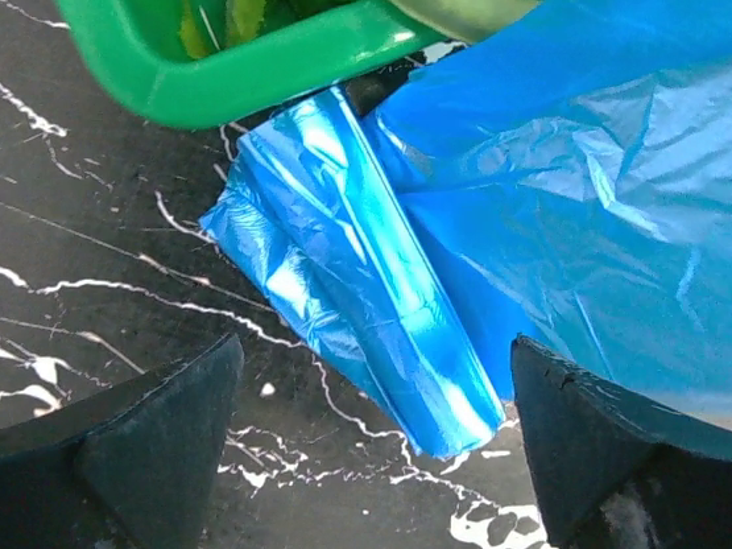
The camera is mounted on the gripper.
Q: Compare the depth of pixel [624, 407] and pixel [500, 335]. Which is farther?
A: The more distant is pixel [500, 335].
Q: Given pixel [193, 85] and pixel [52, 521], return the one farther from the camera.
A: The farther one is pixel [193, 85].
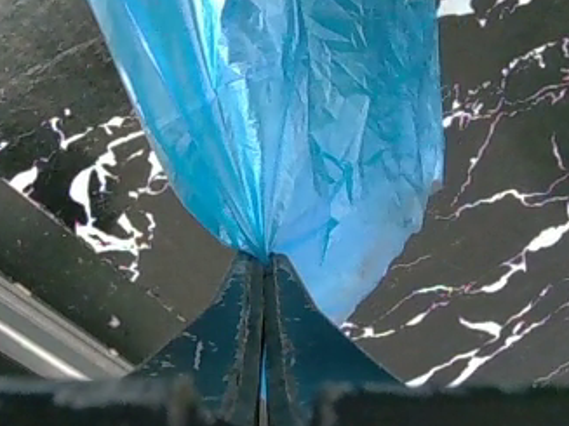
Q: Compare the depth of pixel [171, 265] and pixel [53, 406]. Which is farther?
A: The more distant is pixel [171, 265].
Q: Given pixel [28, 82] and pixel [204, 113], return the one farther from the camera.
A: The farther one is pixel [28, 82].
